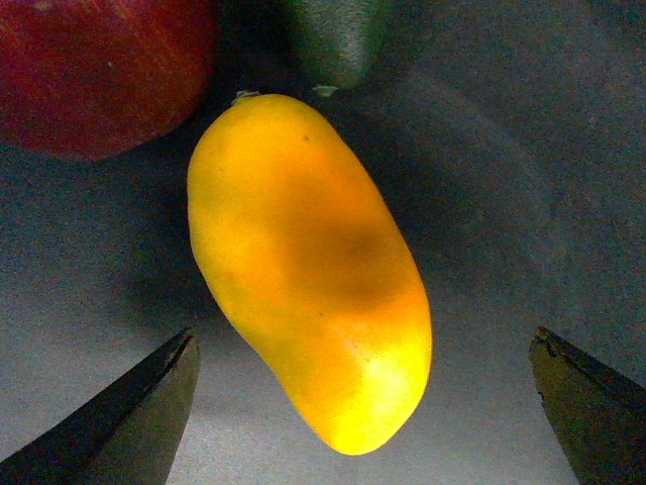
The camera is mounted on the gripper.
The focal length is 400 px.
How long is the mango at pixel 308,267, measured along its longest visible side?
Answer:
about 102 mm
I'd like the distance from the camera to the mango at pixel 308,267.
Answer:
about 102 mm
Am I right that the mango at pixel 308,267 is wider than 30 mm? Write 1 for yes and 0 for no.
Answer:
1
